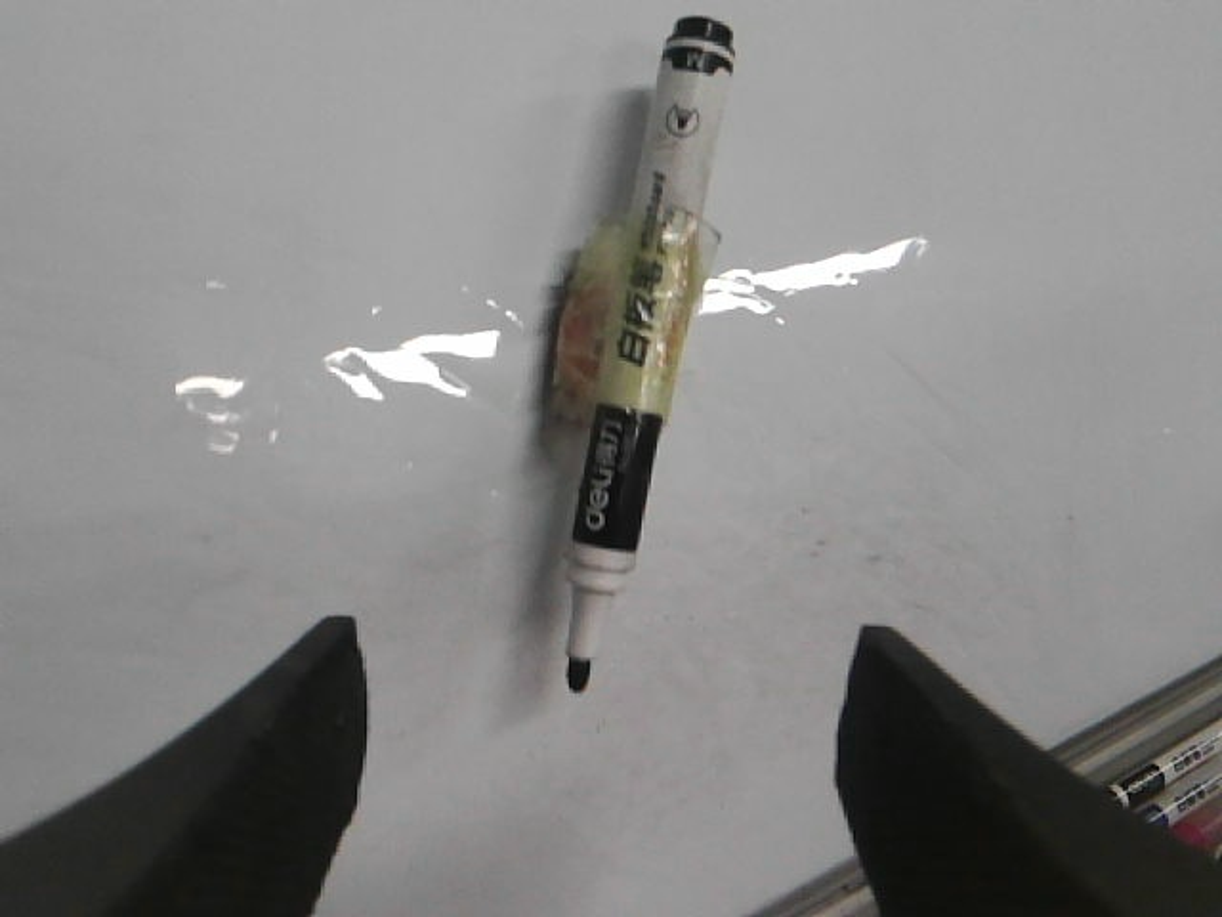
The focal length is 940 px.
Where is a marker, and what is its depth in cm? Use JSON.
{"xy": [646, 323], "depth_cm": 18.8}
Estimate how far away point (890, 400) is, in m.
0.250
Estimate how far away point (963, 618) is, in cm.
27.1
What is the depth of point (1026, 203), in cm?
26.1
